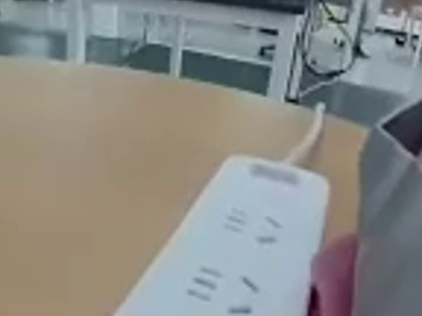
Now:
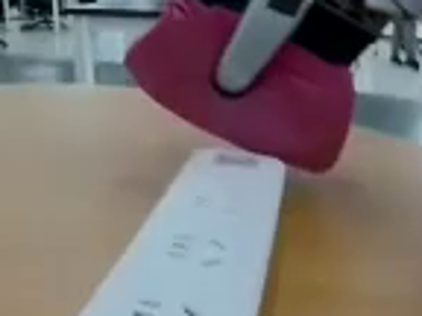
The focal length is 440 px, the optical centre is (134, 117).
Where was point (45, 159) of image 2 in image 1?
[16, 143]
